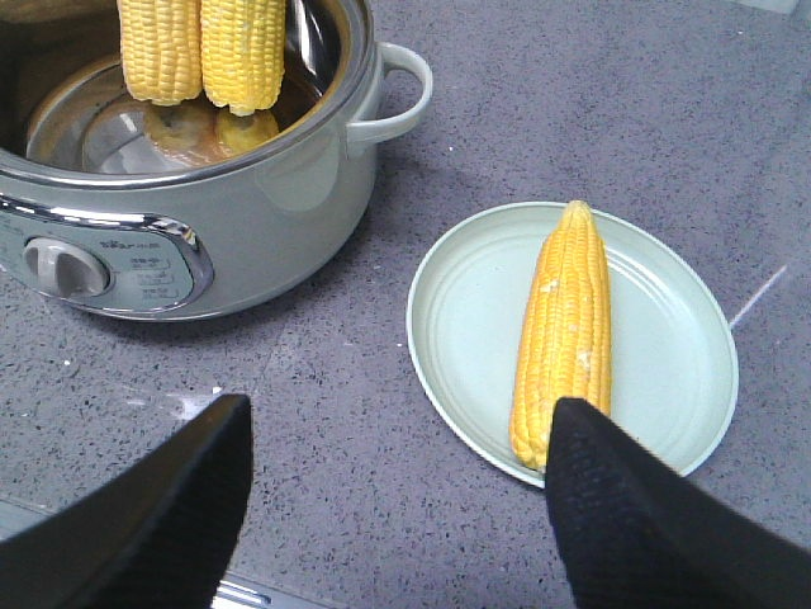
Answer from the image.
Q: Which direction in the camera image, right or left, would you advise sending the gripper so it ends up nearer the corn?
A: right
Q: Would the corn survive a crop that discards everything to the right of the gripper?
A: no
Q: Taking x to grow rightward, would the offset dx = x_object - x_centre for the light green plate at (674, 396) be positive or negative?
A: positive
